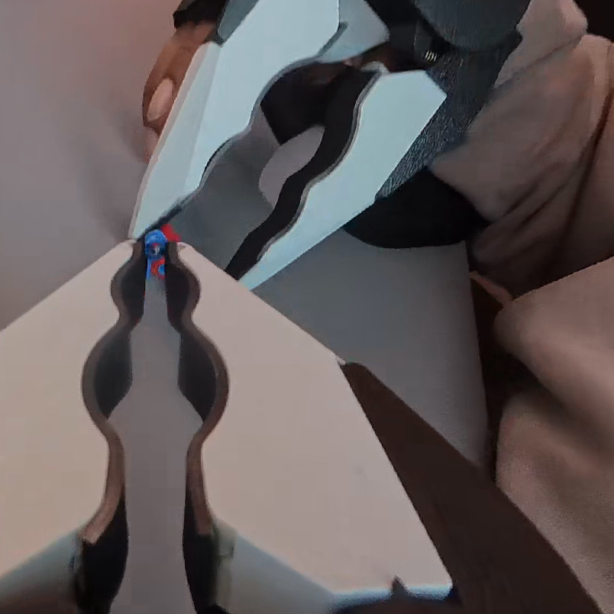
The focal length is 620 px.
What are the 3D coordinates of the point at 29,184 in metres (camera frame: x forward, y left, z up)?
(0.185, 0.092, 0.041)

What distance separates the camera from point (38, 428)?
0.077 meters

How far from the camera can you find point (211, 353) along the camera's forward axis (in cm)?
9.7

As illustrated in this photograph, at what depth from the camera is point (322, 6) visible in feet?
0.631

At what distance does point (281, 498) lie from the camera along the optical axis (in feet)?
0.248

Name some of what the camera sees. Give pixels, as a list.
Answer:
- blue pin [153, 240]

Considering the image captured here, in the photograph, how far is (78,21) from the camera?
24.8 centimetres

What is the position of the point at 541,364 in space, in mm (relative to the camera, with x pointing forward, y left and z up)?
(325, -101, -27)

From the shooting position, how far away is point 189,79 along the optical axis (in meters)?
0.183

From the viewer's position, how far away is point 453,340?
1.175 ft

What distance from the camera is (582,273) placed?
359 millimetres
